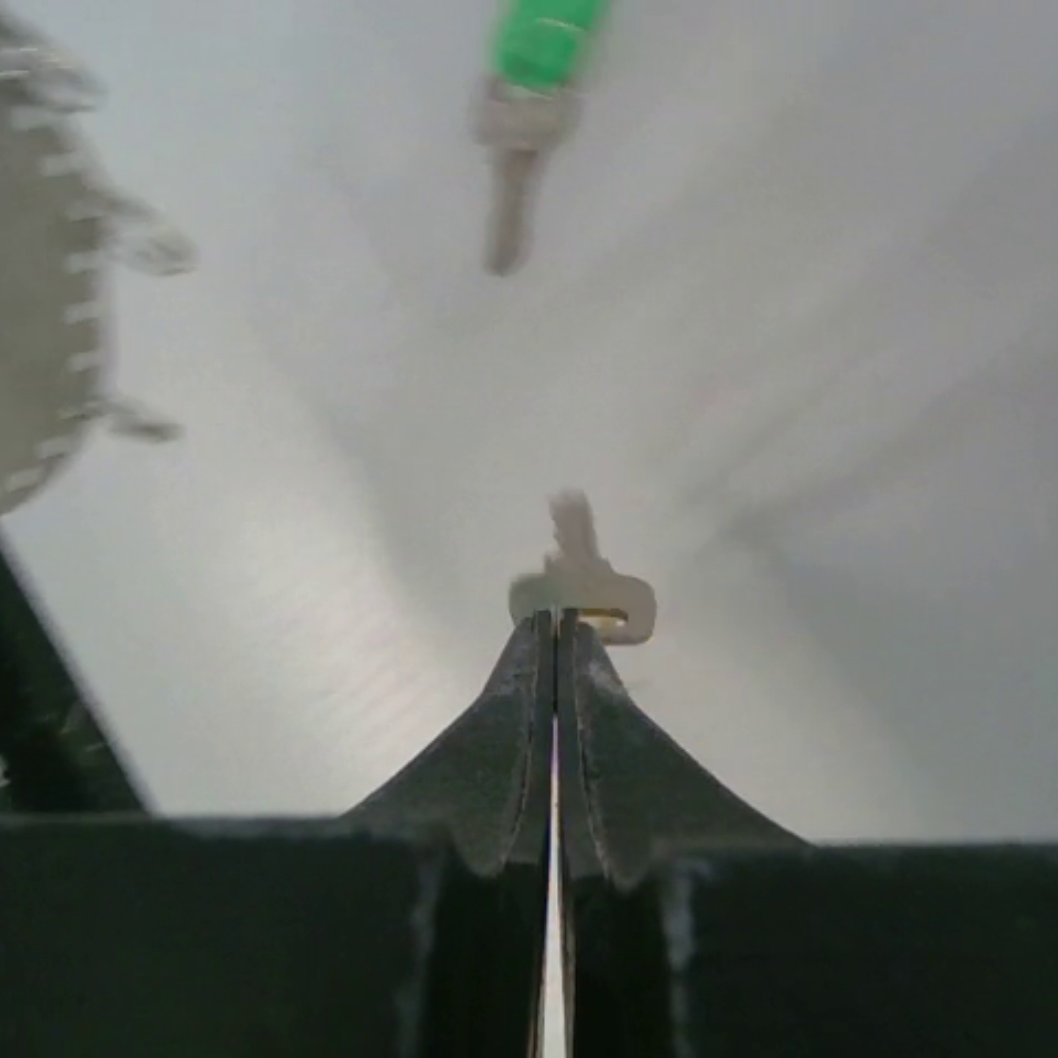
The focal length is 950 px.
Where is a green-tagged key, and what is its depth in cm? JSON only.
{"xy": [541, 42], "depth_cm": 23.5}
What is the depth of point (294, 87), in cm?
25.9
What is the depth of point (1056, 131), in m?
0.21
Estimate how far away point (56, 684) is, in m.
0.27
